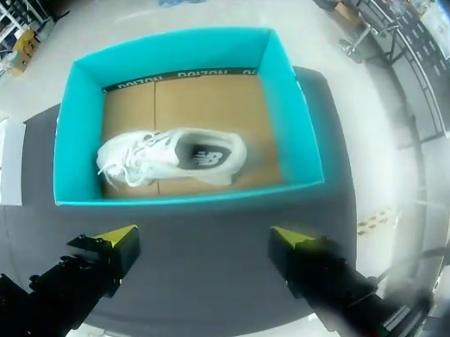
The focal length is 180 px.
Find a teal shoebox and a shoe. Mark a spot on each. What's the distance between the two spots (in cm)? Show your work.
Teal shoebox: at (76, 139), depth ≈ 28.1 cm
Shoe: at (173, 160), depth ≈ 24.6 cm
Difference across the image ≈ 20.8 cm
Depth difference = 28.1 - 24.6 = 3.5 cm
Distance = √(difference across the image² + depth difference²) = √(20.8² + 3.5²) = 21.1 cm
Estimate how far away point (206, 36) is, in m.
0.276
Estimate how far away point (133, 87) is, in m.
0.397
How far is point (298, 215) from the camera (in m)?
0.353
